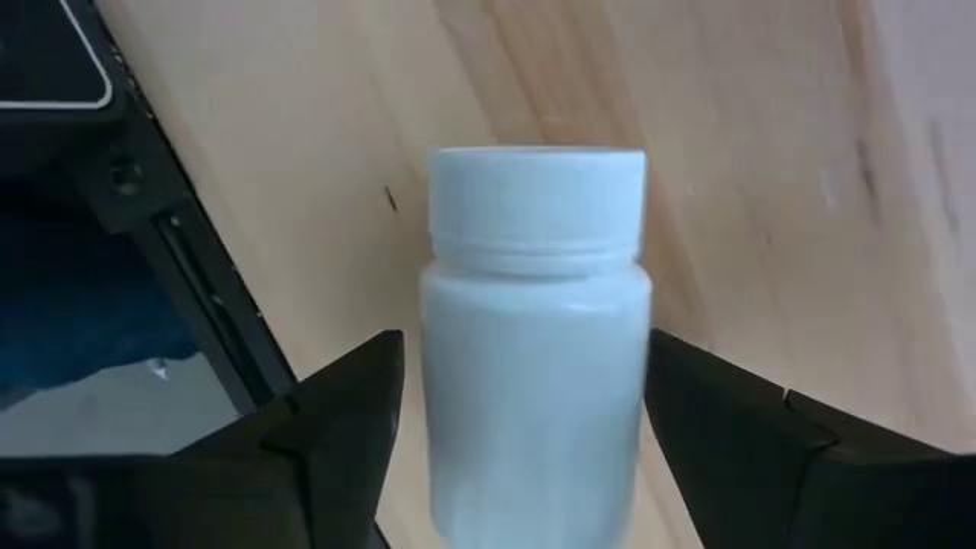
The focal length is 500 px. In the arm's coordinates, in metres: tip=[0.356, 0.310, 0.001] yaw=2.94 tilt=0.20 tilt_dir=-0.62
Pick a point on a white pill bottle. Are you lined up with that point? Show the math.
White pill bottle: at (537, 282)
Where the gripper would land: (532, 356)
Offset right in the image ≈ 0.003 m
Offset up in the image ≈ 0.026 m
Image right, in the arm's axes = (cos(yaw), sin(yaw)) = (cos(2.94), sin(2.94)) = (-0.980, 0.200)
Image up, in the arm's axes = (-sin(yaw), cos(yaw)) = (-0.200, -0.980)
Move = offset right · image right + offset up · image up = 0.003 · (-0.980, 0.200) + 0.026 · (-0.200, -0.980) = (-0.008, -0.025) m
Goal = tip + move = (0.356, 0.310) + (-0.008, -0.025) = (0.348, 0.285) m
Distance to move = √((-0.008)² + (-0.025)²) = 0.026 m
Lined up (within 0.02 m)? 0.026 ≥ 0.02, so no
